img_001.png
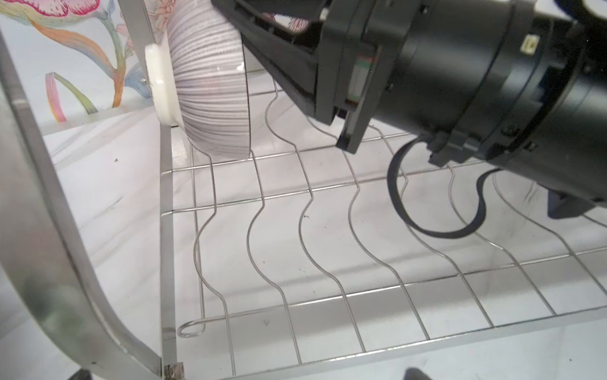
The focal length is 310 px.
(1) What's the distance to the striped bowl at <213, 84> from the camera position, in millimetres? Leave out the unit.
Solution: 179
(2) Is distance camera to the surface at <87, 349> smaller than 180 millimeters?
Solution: Yep.
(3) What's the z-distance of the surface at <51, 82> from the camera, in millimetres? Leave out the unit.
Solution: 335
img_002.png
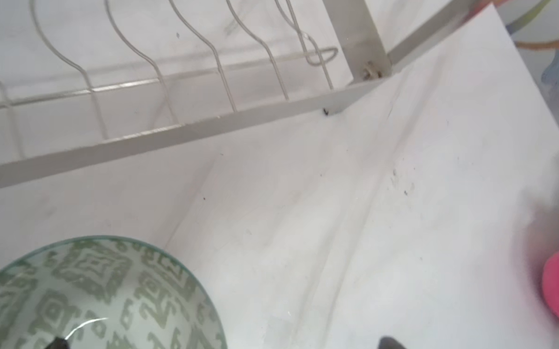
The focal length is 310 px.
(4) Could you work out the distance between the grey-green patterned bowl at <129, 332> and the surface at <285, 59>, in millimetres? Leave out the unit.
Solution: 220
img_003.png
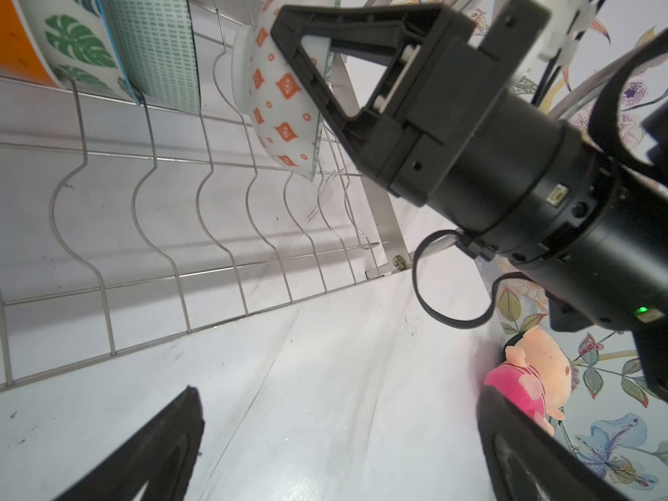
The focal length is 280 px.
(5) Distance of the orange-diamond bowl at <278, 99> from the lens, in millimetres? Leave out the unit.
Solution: 150
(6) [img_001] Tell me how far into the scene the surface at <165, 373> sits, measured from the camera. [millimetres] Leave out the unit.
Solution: 141
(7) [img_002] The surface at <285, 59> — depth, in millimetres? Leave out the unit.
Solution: 266
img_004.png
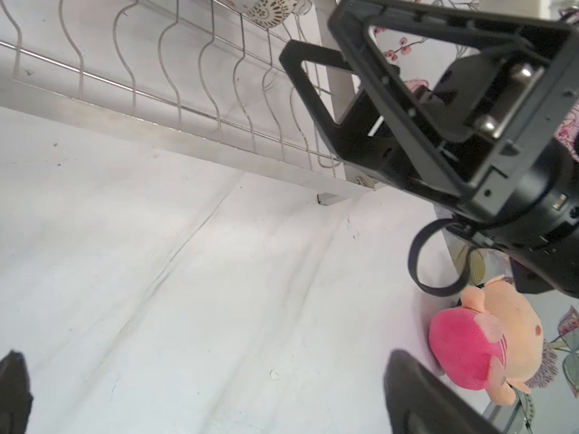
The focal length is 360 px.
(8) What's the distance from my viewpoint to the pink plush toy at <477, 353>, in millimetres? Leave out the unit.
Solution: 507
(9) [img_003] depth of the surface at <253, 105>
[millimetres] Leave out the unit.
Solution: 162
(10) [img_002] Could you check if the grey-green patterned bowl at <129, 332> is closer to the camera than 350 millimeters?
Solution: Yep.
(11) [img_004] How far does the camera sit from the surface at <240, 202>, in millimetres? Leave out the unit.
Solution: 345
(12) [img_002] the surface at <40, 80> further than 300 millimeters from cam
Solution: Nope.
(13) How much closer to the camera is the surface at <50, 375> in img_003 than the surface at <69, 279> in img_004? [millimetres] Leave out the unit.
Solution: 46
